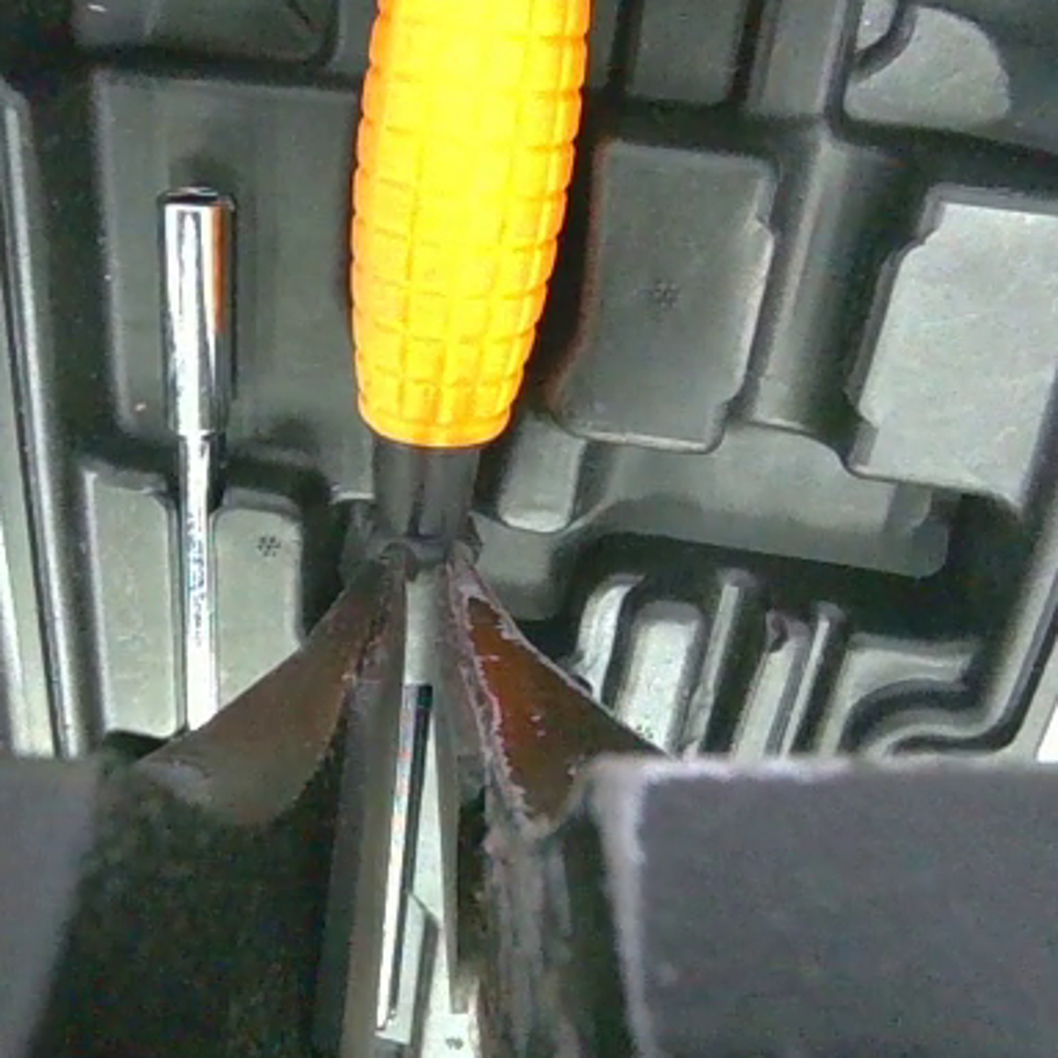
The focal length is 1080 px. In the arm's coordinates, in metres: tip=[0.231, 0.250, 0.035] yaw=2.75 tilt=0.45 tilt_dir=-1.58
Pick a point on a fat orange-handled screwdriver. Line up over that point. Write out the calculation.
Fat orange-handled screwdriver: at (483, 6)
Where the gripper would land: (430, 544)
Gap right in the image ≈ 0.008 m
Gap up in the image ≈ 0.074 m
Image right, in the arm's axes = (cos(yaw), sin(yaw)) = (cos(2.75), sin(2.75)) = (-0.924, 0.382)
Image up, in the arm's axes = (-sin(yaw), cos(yaw)) = (-0.382, -0.924)
Move = gap right × image right + gap up × image up = 0.008 × (-0.924, 0.382) + 0.074 × (-0.382, -0.924) = (-0.036, -0.065) m
Goal = tip + move = (0.231, 0.250) + (-0.036, -0.065) = (0.195, 0.185) m
Distance to move = √((-0.036)² + (-0.065)²) = 0.074 m
Lined up before moving (within 0.02 m)? 0.074 ≥ 0.02, so no
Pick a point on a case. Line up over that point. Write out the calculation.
Case: at (913, 136)
Where the gripper would land: (430, 544)
Gap right in the image ≈ 0.058 m
Gap up in the image ≈ 0.058 m
Image right, in the arm's axes = (cos(yaw), sin(yaw)) = (cos(2.75), sin(2.75)) = (-0.924, 0.382)
Image up, in the arm's axes = (-sin(yaw), cos(yaw)) = (-0.382, -0.924)
Move = gap right × image right + gap up × image up = 0.058 × (-0.924, 0.382) + 0.058 × (-0.382, -0.924) = (-0.076, -0.031) m
Goal = tip + move = (0.231, 0.250) + (-0.076, -0.031) = (0.155, 0.219) m
Distance to move = √((-0.076)² + (-0.031)²) = 0.082 m
Lined up before moving (within 0.02 m)? 0.082 ≥ 0.02, so no
